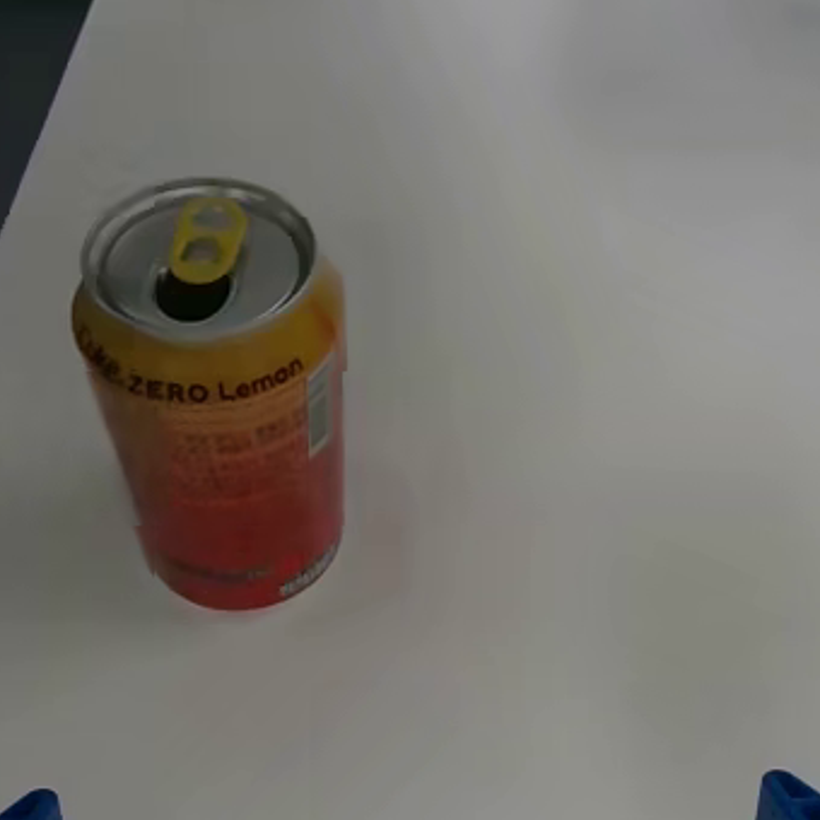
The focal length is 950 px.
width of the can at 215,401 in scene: 6.0 centimetres
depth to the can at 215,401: 21.5 centimetres
